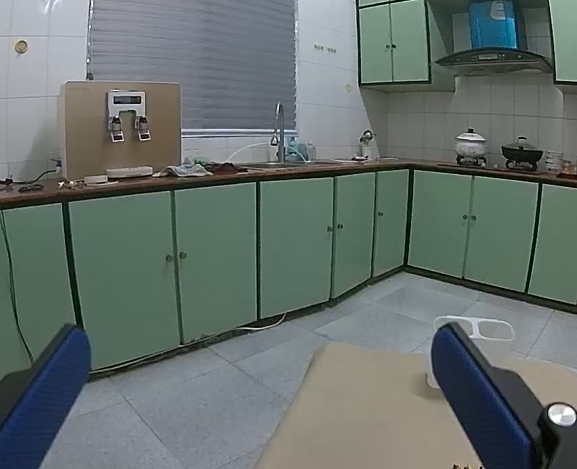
Say which is nearer to the lens: the surface at (69, 86) or the surface at (390, 163). Tell me briefly.
Answer: The surface at (69, 86) is in front.
Say which is nearer to the lens: the surface at (233, 447) or the surface at (474, 152). Tell me briefly.
Answer: The surface at (233, 447) is in front.
Say which is nearer to the lens: the surface at (422, 377) or the surface at (427, 65). Tell me briefly.
Answer: The surface at (422, 377) is in front.
How far is the surface at (196, 160) from where the picture was taken? Tell me briefly.
Answer: Approximately 2.09 metres.
